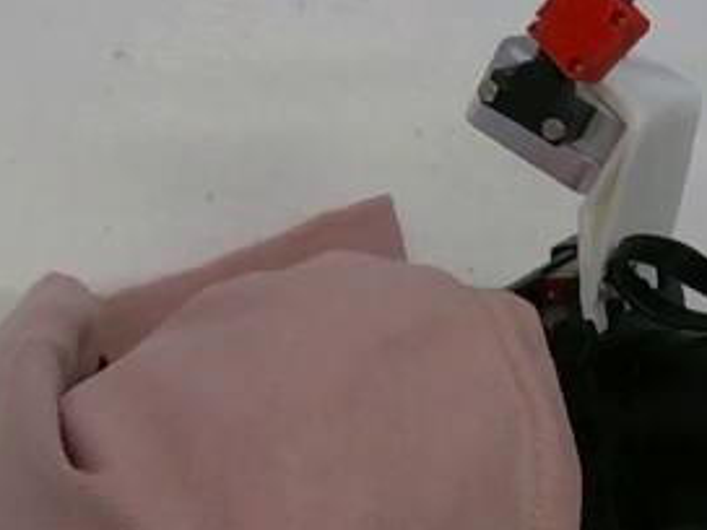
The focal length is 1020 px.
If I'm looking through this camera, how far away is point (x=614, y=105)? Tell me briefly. The depth is 0.25 m.
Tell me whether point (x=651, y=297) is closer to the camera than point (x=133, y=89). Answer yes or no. Yes
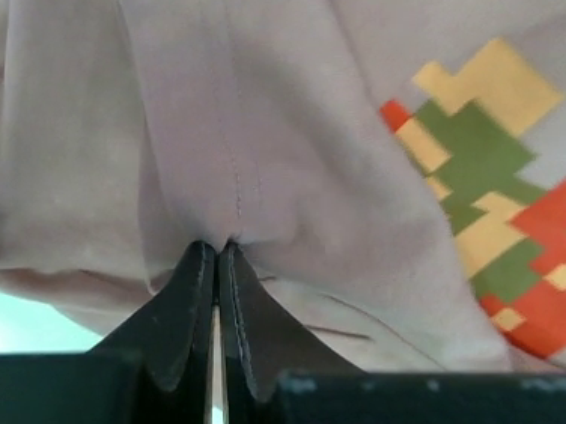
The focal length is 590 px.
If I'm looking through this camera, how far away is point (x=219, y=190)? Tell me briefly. The depth is 0.15 m.
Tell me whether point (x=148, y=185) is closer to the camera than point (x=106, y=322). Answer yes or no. Yes
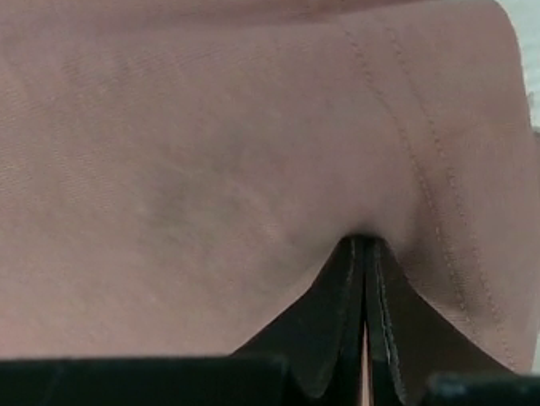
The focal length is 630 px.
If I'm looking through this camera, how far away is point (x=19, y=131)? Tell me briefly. The depth is 0.14 m.
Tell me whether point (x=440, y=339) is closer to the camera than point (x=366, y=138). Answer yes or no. Yes
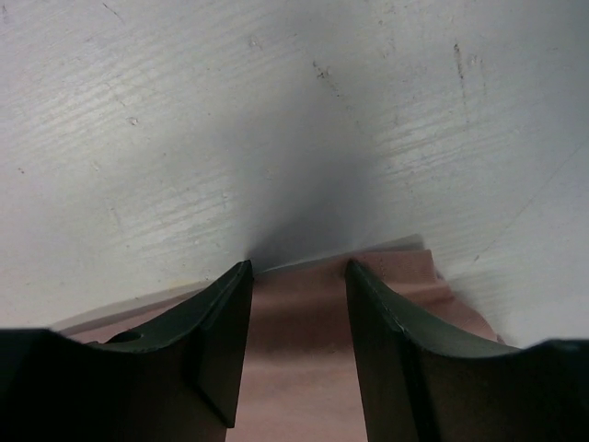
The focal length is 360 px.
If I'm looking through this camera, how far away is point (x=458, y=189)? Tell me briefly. The depth is 0.13 m.
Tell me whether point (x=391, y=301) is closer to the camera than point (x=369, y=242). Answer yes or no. Yes
